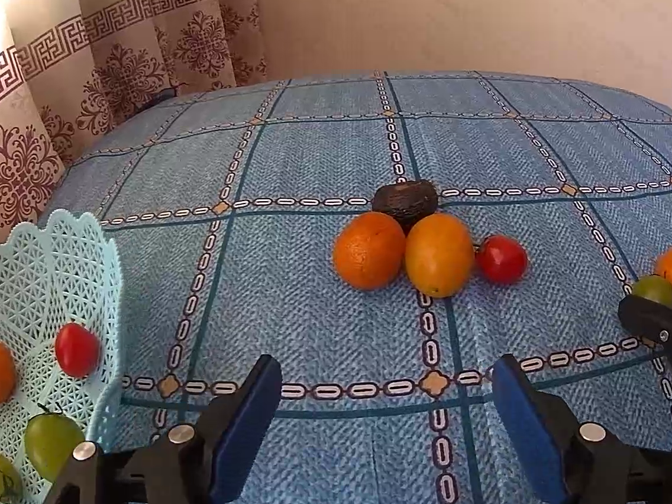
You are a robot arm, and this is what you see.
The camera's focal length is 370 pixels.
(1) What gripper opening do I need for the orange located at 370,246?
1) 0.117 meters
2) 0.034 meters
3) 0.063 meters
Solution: 2)
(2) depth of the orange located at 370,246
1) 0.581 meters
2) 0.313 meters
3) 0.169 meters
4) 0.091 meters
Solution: 3)
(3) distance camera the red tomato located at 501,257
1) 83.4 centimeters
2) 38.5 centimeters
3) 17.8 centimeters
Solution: 3)
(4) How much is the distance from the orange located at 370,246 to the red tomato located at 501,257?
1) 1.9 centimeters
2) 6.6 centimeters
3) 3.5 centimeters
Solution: 2)
